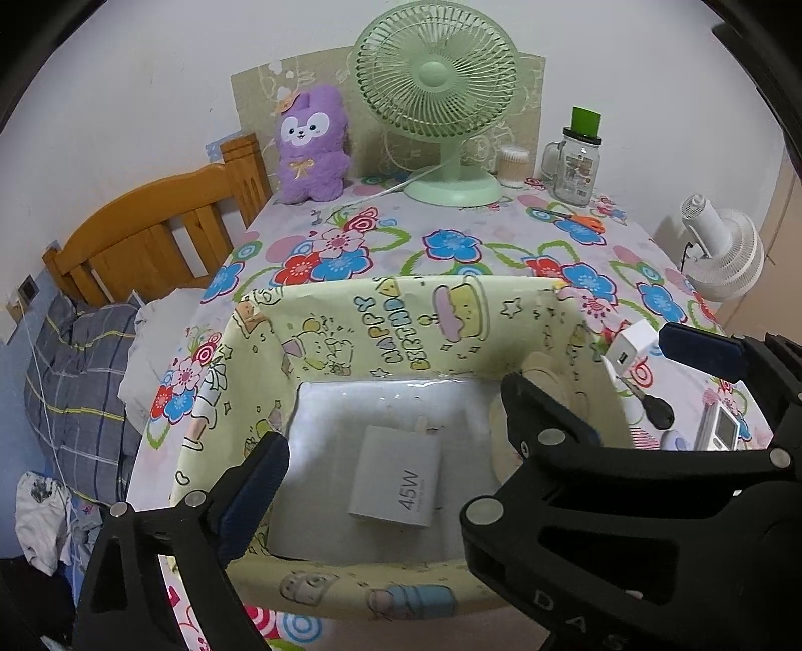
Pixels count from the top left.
Prompt: For a two-finger grasp, how wide is the white charger in cm?
Response: 4.7 cm

Prompt: Quick check: how far is the yellow paper-covered box at (381,321) from the white charger at (394,478) in cm?
Response: 9.2 cm

Prompt: depth from camera for the white charger
Report lengths in cm.
Response: 16.1 cm

